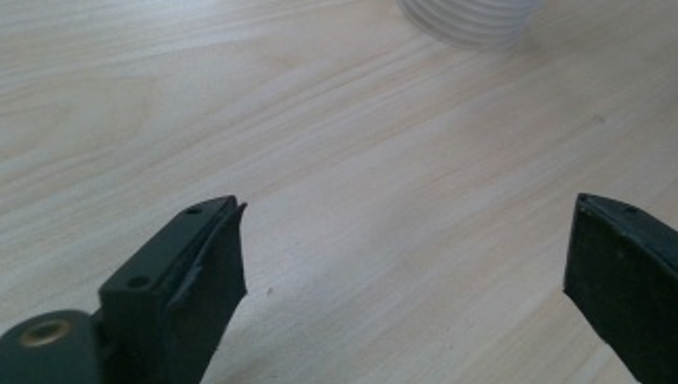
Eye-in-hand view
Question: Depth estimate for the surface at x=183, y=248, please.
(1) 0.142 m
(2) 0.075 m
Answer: (2)

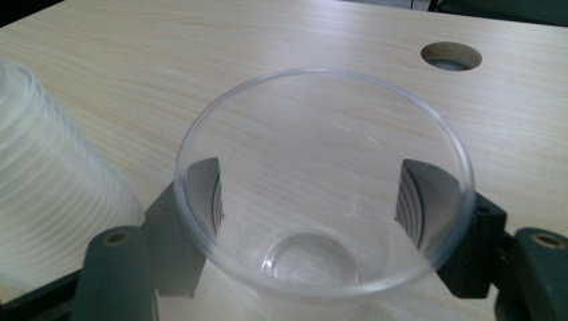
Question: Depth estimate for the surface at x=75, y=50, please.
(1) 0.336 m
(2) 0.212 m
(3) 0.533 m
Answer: (1)

